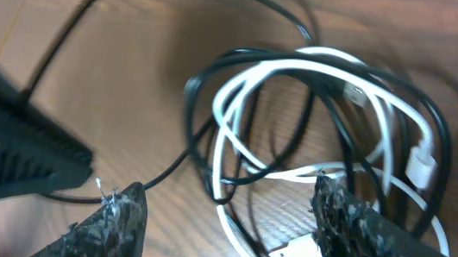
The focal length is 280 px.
**Question:** So how far away from us is the white plug at column 421, row 164 in this picture (mm)? Number only.
**Answer:** 129

**Question:** Is the white plug at column 421, row 164 to the gripper's left or to its right?
**Answer:** right

